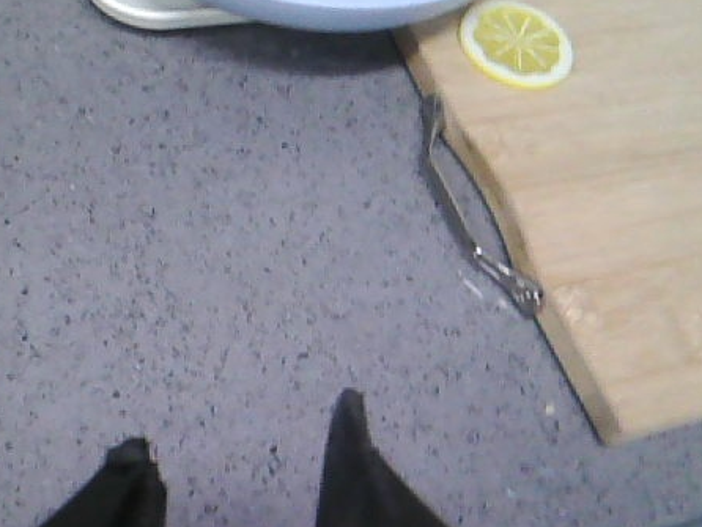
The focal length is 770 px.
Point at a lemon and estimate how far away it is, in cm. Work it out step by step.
Position in the image: (517, 44)
Endpoints: (460, 25), (572, 62)
Size in the image = √((572 − 460)² + (62 − 25)²) = 118 px
Real size ≈ 5.7 cm
Distance from the camera = focal length × real size / size in the image = 770 × 5.7 / 118 = 37.2 cm
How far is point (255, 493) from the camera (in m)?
0.270
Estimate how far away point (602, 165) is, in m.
0.350
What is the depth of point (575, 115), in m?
0.363
